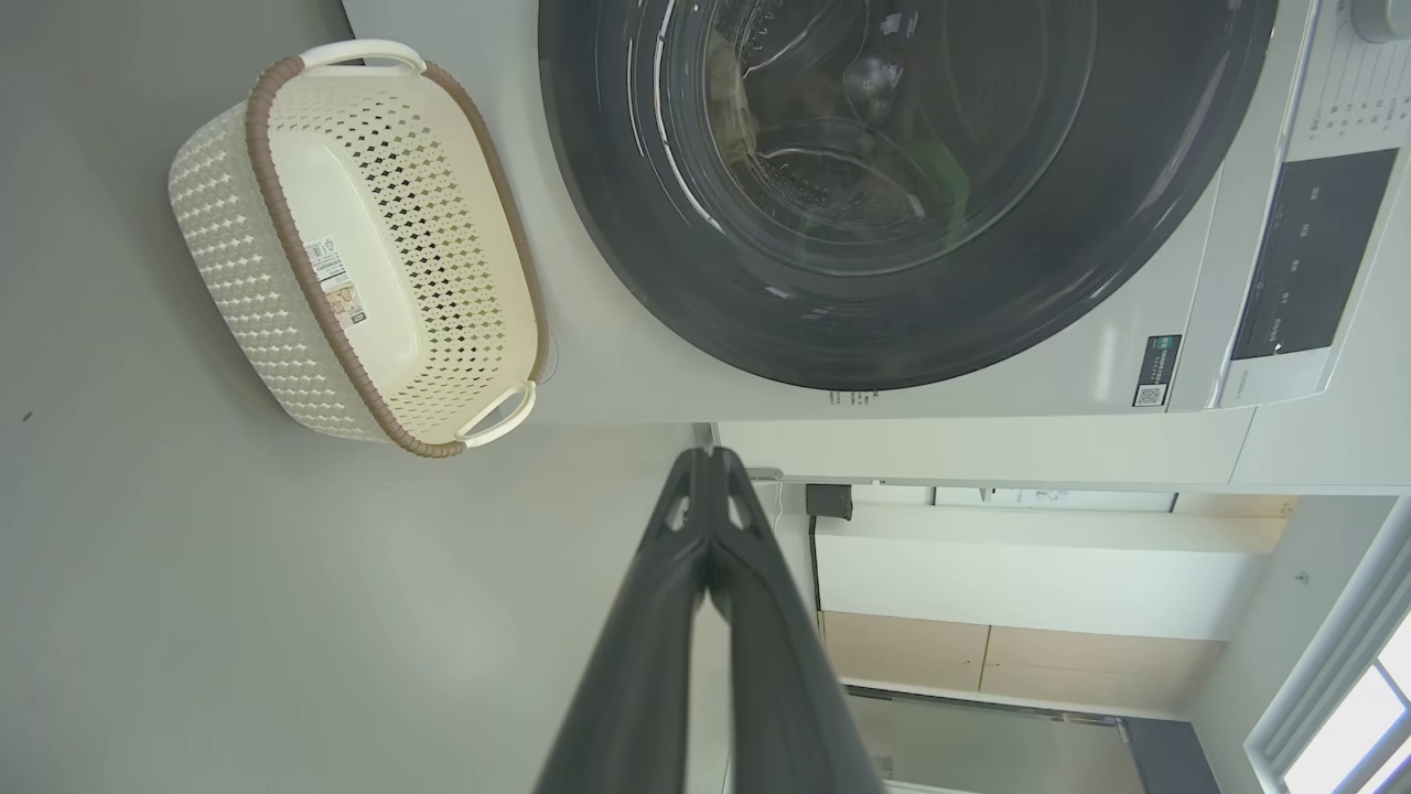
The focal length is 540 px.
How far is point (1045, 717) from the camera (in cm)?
460.4
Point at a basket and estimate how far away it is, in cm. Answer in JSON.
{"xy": [345, 205], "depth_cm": 48.8}
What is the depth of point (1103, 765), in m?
4.25
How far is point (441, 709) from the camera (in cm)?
57.7
